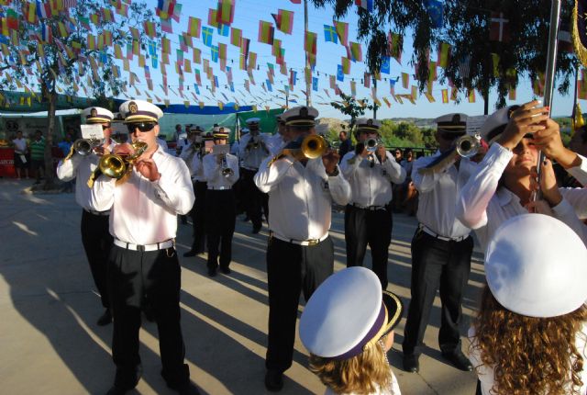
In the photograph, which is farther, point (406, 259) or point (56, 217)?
point (56, 217)

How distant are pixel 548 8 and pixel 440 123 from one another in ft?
19.7

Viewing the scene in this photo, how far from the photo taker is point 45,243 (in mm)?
7398

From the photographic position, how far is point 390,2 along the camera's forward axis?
893cm

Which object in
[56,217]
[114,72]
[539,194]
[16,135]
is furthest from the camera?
[16,135]

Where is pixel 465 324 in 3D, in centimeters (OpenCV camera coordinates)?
(176, 130, 423)

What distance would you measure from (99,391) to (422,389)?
2504mm

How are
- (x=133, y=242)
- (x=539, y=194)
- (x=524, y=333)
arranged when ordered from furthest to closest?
1. (x=133, y=242)
2. (x=539, y=194)
3. (x=524, y=333)

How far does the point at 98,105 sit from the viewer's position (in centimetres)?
1702

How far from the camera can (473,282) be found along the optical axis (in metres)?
5.41

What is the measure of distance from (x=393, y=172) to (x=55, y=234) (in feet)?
22.0

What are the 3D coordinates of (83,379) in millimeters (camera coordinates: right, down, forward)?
(-1699, 1476, 3346)

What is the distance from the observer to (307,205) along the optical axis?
3371 millimetres

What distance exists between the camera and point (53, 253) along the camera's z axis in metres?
6.81

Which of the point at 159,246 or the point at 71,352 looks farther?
the point at 71,352

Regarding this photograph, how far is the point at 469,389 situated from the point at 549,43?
2505mm

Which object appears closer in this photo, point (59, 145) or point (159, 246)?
point (159, 246)

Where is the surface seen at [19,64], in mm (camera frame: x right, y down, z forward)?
(-8872, -4295, 13375)

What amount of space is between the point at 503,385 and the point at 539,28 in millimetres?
8752

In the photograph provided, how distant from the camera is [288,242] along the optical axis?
336cm

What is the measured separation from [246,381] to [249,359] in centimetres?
32

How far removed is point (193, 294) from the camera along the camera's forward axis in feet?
16.9

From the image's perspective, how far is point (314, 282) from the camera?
3297 mm
